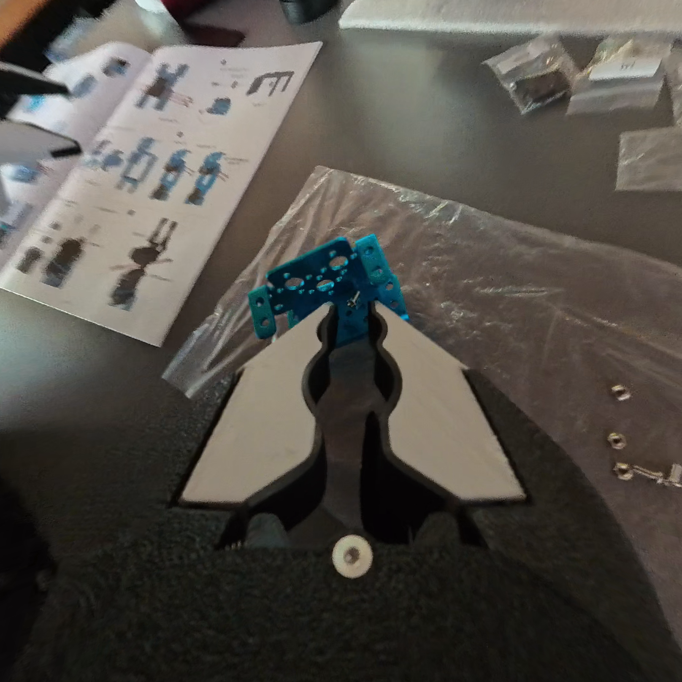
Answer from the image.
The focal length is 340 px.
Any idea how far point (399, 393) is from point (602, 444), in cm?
10.6
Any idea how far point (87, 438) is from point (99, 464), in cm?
2.2
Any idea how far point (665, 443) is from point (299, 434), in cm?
14.5
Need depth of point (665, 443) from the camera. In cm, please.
12.6
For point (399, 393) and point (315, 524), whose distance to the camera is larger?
point (315, 524)
